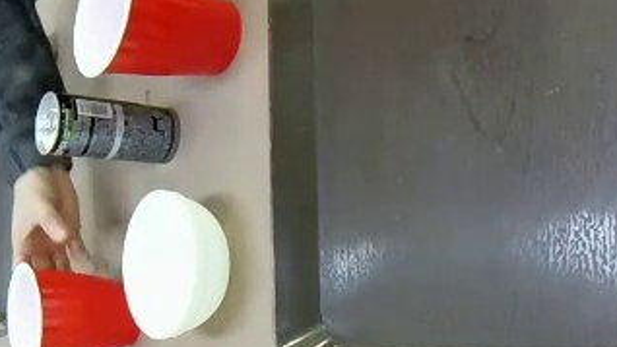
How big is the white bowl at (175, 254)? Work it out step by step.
Actual size ≈ 10.5 cm
Edges: (175, 192), (175, 336)
Size in pixels = 336 − 192 = 144 px
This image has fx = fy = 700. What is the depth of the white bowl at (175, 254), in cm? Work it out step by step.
Distance from the camera = focal length × actual size ÷ size in pixels = 700 × 10.5 ÷ 144 = 51.0 cm
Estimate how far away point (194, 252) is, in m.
0.491
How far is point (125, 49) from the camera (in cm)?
46.3
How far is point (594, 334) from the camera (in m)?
0.311
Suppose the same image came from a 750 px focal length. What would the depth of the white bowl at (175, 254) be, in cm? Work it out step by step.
Distance from the camera = focal length × actual size ÷ size in pixels = 750 × 10.5 ÷ 144 = 54.7 cm
